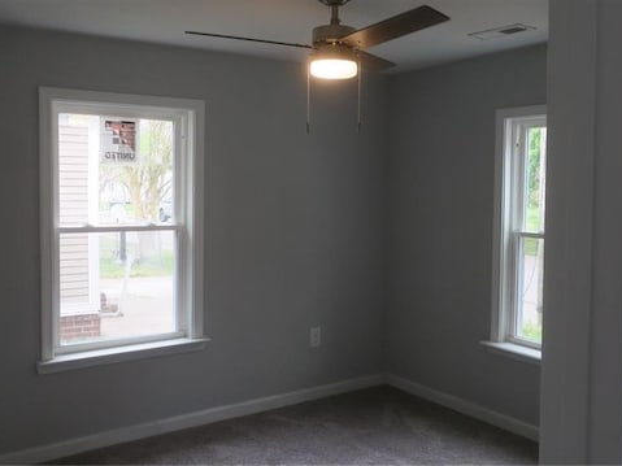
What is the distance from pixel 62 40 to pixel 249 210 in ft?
5.10

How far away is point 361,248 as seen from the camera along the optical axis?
15.9ft

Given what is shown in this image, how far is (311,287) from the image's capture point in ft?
15.1

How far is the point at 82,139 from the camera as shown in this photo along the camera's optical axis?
3.70m

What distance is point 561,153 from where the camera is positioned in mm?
671

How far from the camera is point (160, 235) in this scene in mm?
4032

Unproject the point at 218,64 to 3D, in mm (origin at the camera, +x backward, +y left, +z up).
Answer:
(-4043, 606, 1109)

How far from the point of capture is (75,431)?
3.66 metres

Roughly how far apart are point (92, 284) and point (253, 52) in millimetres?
1810

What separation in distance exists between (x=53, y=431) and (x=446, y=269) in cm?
279

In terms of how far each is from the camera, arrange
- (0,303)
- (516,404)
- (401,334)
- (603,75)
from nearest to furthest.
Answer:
(603,75)
(0,303)
(516,404)
(401,334)

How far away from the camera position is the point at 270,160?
4.31 m

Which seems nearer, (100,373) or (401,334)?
(100,373)

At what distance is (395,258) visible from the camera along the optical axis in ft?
16.2

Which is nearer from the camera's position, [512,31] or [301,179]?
[512,31]

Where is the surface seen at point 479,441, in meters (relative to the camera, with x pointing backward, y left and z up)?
(-3.88, -1.06, -1.31)

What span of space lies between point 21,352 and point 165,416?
1.00 m

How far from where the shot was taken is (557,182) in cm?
68

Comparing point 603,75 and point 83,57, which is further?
point 83,57

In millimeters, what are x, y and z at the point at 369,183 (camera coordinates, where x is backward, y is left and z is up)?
(-4851, -460, 388)

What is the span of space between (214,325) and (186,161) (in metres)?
1.11

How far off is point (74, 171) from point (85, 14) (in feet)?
3.18

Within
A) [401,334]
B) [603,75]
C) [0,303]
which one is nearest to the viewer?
[603,75]
